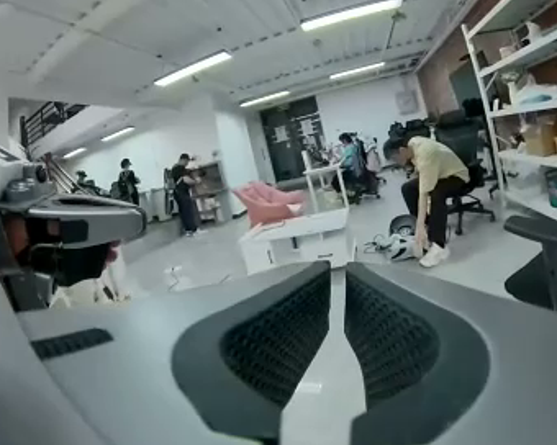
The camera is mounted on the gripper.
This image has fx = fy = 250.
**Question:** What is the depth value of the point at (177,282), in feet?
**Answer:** Its depth is about 9.6 ft.

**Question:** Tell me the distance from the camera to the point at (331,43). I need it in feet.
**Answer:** Somewhere near 11.3 ft.

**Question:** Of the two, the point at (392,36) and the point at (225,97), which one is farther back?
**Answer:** The point at (225,97), by depth.

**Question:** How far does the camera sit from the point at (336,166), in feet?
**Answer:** That's 11.6 ft.

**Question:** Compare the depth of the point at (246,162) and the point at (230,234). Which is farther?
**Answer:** The point at (246,162) is more distant.

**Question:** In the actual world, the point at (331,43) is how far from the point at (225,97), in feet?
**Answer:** I'd say 9.3 ft.

